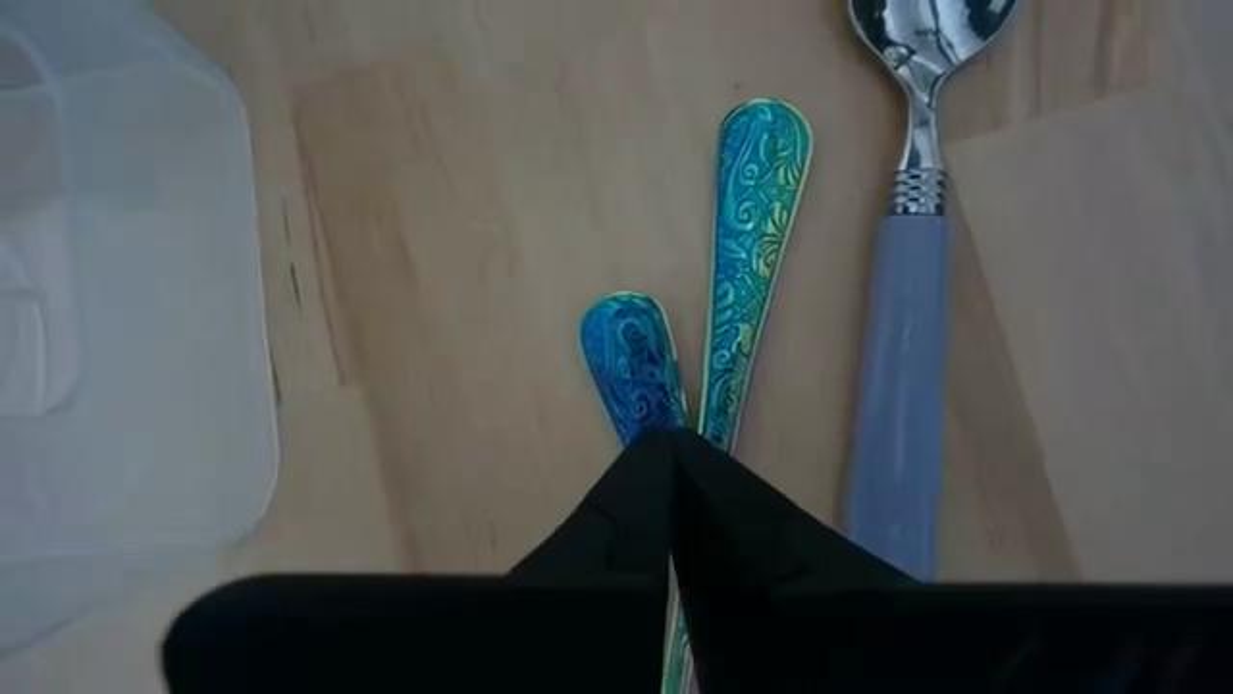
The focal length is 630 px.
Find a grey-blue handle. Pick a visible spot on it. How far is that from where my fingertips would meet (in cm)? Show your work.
Where the fingertips would meet: pixel (678, 461), depth ≈ 11.0 cm
Grey-blue handle: pixel (896, 455), depth ≈ 12.3 cm
Ahead = object depth − fingertip depth = 12.3 − 11.0 = 1.3 cm
Right of the fingertips ≈ 4.5 cm
Down from the fingertips ≈ 0.1 cm
Distance = √(ahead² + right² + down²) = √(1.3² + 4.5² + 0.1²) = 4.7 cm
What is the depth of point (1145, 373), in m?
0.12
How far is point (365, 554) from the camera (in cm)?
14.2
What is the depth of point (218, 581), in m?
0.15
